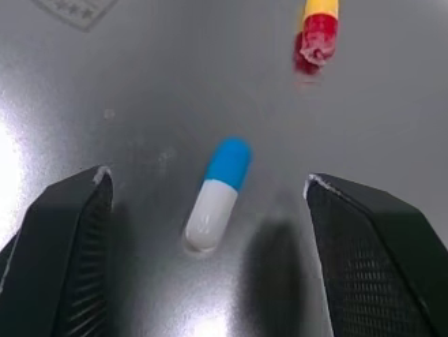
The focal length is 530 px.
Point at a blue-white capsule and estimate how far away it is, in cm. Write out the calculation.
Location: (228, 168)
Endpoints: (197, 250), (239, 138)
Apparent size = √((239 - 197)² + (250 - 138)²) = 120 px
Actual size ≈ 2.5 cm
Distance from the camera = focal length · actual size / apparent size = 530 · 2.5 / 120 = 11.0 cm
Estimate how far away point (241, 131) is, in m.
0.118
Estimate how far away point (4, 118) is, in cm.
11.4
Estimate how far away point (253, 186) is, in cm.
11.3
